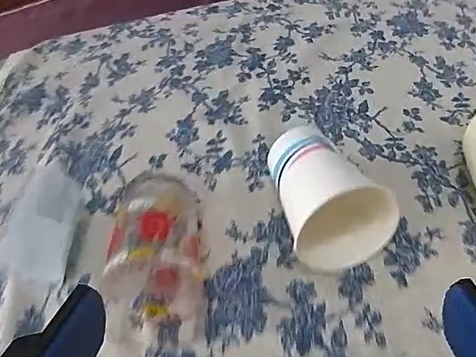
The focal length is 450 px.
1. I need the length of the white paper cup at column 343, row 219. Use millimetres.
About 98 mm
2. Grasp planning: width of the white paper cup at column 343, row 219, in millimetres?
About 56 mm
